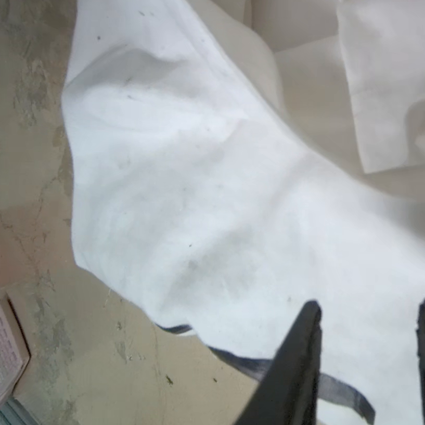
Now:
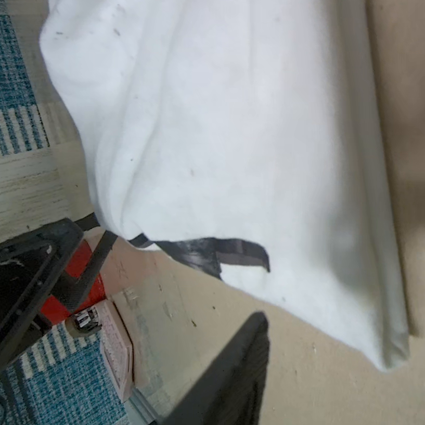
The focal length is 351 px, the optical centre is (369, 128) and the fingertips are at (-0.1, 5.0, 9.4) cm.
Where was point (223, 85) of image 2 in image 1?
[368, 242]
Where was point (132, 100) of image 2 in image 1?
[212, 185]
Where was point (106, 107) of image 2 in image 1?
[138, 154]
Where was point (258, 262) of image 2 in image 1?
[350, 405]
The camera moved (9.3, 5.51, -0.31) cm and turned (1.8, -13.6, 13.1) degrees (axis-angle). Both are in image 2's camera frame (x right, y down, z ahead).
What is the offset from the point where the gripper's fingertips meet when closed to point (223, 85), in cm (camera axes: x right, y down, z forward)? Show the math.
Same point in image 1: (368, 242)
Lens distortion: small
Corrected for the turn = (368, 242) rotated by (-1.8, 13.6, -13.1) degrees = (482, 246)
Parallax in x = 482 - 223 = 259 px
Pixels from centre = 482 - 369 = 113 px
Depth = (focal length · move right - pixels from centre · move ahead) / parallax = (351 · 9.3 - 113 · (-0.31)) / 259 = (3264.3 - (-35.03)) / 259 = 3299.33 / 259 = 12.7 cm
Right of the camera = (x - centre x) · depth / focal length = (223 - 369) · 12.7 / 351 = -5.3 cm
Down from the camera = (y - centre y) · depth / focal length = (85 - 128) · 12.7 / 351 = -1.6 cm
Offset = (right, down, depth) - fingertips = (-5.3, -1.6, 12.7) - (-0.1, 5.0, 9.4) = (-5.2, -6.6, 3.3) cm
Between the fingers? no
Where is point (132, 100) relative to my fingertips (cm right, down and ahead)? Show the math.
Same point in image 1: (212, 185)
Lens distortion: small
Corrected for the turn = (212, 185) rotated by (-1.8, 13.6, -13.1) degrees = (319, 215)
Parallax in x = 319 - 132 = 187 px
Pixels from centre = 319 - 369 = -50 px
Depth = (focal length · move right - pixels from centre · move ahead) / parallax = (351 · 9.3 - (-50) · (-0.31)) / 187 = (3264.3 - 15.5) / 187 = 3248.8 / 187 = 17.4 cm
Right of the camera = (x - centre x) · depth / focal length = (132 - 369) · 17.4 / 351 = -11.7 cm
Down from the camera = (y - centre y) · depth / focal length = (100 - 128) · 17.4 / 351 = -1.4 cm
Offset = (right, down, depth) - fingertips = (-11.7, -1.4, 17.4) - (-0.1, 5.0, 9.4) = (-11.6, -6.4, 8.0) cm
Between the fingers? no
